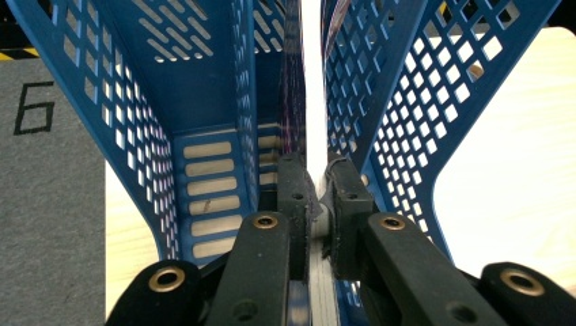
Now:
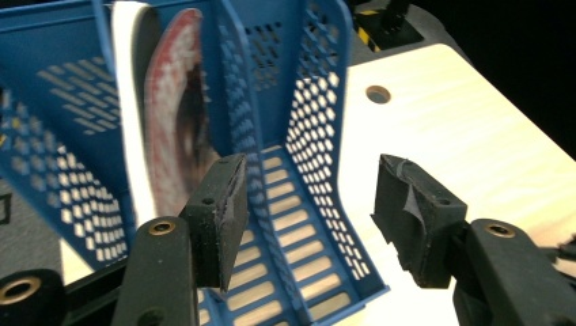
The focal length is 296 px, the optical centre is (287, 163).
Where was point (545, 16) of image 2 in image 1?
out of view
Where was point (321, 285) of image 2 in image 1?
hidden
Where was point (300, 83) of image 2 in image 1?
[422, 44]
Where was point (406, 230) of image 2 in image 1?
on the gripper
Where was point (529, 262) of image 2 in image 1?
on the gripper
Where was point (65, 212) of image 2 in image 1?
[128, 154]
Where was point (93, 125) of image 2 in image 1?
[165, 51]
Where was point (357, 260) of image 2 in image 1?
hidden
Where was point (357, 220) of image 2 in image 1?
hidden
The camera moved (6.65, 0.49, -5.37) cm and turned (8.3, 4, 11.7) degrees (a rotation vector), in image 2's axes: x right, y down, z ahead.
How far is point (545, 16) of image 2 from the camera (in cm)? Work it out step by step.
In image 1: out of view, so can't triangulate
Estimated depth ≈ 104.0 cm
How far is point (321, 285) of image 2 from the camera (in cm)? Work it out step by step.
In image 1: hidden, so can't triangulate
Estimated depth ≈ 37.5 cm
